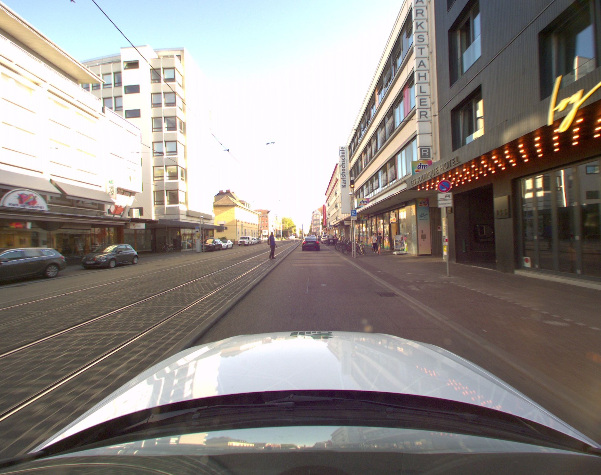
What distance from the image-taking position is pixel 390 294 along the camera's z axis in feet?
22.0

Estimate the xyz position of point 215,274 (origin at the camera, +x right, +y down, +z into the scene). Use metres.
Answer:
(-3.48, 1.51, 10.66)

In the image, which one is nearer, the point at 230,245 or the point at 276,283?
the point at 276,283

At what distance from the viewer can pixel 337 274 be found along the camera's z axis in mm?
10416

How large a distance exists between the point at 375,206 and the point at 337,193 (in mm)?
36834

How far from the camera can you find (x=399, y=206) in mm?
17398

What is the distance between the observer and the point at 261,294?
696cm

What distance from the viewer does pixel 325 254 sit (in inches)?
835

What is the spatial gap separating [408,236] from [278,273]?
1003cm

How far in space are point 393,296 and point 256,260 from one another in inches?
437

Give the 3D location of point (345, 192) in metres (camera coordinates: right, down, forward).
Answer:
(6.64, -6.63, 37.69)

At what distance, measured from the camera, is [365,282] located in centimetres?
844

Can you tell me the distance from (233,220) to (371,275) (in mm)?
52311

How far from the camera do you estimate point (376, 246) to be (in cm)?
1942

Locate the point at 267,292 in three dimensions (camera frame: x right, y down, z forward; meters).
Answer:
(-0.93, 1.51, 7.19)

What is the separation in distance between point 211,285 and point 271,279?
2.06 m

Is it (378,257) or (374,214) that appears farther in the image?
(374,214)

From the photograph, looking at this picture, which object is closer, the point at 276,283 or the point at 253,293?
the point at 253,293

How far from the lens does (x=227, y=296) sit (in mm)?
6419

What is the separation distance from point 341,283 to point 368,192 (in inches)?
795

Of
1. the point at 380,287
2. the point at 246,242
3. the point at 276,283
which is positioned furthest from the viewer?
the point at 246,242

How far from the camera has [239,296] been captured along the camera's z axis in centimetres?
648

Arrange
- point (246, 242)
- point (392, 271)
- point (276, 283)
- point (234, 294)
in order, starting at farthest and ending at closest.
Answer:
point (246, 242) > point (392, 271) > point (276, 283) > point (234, 294)
